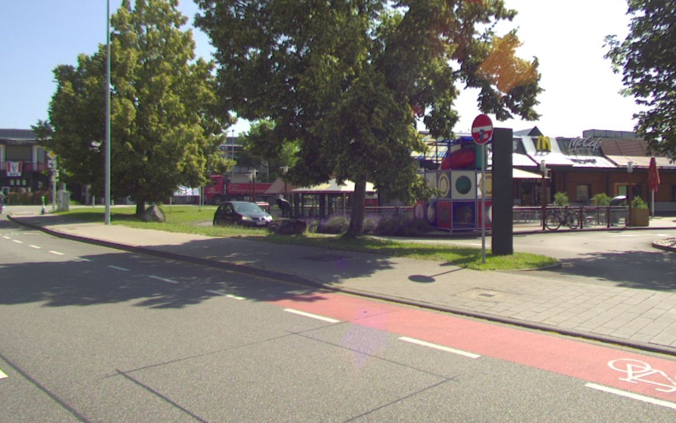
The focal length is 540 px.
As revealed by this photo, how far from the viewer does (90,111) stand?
27666 millimetres

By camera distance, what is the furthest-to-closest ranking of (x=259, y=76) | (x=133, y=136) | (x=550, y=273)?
(x=133, y=136) → (x=259, y=76) → (x=550, y=273)

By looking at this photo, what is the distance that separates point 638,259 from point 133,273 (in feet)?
37.3

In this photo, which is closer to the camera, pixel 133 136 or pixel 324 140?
pixel 324 140

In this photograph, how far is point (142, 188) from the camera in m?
28.2

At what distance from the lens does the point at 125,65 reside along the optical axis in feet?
87.2

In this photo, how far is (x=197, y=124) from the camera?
29129mm

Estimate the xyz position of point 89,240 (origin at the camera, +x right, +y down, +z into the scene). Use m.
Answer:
(-7.41, 0.82, 16.85)

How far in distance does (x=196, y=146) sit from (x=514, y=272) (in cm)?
2127

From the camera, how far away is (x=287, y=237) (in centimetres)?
1728

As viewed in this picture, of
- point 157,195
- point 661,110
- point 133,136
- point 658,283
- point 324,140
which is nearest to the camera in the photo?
point 658,283

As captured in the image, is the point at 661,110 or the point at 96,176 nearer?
the point at 661,110

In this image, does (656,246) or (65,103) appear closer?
(656,246)

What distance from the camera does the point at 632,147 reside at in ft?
123

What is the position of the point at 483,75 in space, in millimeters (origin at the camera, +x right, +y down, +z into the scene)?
(3958, -3602, 14322)

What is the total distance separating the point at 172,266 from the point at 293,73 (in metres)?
4.97

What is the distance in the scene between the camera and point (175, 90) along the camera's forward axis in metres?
28.9

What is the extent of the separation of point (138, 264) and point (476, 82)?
9.58 metres

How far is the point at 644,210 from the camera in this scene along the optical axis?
24578 millimetres

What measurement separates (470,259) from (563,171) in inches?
1028

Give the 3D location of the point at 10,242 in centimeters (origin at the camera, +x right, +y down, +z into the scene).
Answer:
(-964, 88, 1673)

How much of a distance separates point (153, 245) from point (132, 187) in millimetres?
16939

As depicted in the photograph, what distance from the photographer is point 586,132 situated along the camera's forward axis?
132 feet
